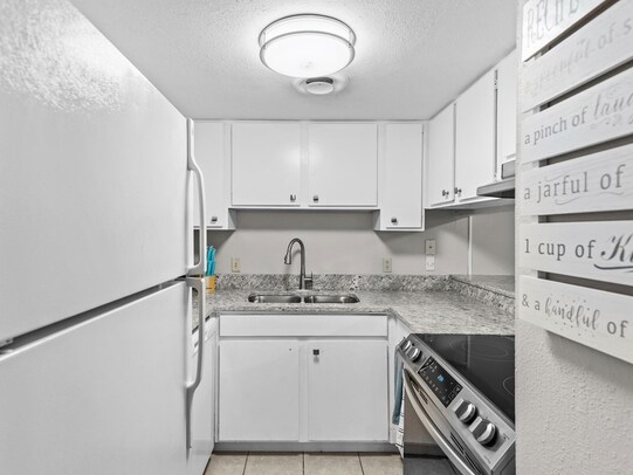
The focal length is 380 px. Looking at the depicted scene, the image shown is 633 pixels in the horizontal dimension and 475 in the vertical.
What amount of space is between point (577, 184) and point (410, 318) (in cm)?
154

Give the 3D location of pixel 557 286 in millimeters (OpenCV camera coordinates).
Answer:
(347, 70, 569)

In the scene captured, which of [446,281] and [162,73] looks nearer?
[162,73]

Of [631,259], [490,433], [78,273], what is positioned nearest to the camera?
[631,259]

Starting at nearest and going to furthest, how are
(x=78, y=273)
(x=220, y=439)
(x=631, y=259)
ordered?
(x=631, y=259) → (x=78, y=273) → (x=220, y=439)

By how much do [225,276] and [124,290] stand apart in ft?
7.15

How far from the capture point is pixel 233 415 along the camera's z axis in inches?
88.4

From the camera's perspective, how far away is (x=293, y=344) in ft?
7.47

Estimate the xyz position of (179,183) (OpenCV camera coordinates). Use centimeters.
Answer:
(-40, -16, 108)

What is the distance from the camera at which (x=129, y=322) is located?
76cm

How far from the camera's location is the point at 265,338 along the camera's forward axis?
2268mm

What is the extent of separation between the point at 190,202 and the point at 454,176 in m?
1.66

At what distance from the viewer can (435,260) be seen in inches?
117

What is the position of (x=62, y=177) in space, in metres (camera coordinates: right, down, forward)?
(-0.37, -0.09, 0.54)

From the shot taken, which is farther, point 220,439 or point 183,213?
point 220,439

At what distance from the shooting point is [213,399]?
222 cm

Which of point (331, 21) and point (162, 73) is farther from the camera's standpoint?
point (162, 73)

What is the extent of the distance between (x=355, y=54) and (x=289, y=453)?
2.21 meters

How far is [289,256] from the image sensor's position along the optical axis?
113 inches

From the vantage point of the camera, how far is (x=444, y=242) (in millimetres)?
2978

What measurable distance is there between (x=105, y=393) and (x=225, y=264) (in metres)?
2.28

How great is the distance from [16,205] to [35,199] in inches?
1.4

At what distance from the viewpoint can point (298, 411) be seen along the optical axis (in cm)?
227
